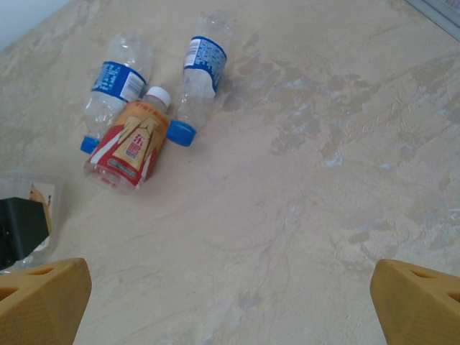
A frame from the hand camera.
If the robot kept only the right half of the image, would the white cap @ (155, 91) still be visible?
No.
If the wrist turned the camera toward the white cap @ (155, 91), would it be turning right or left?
Left.
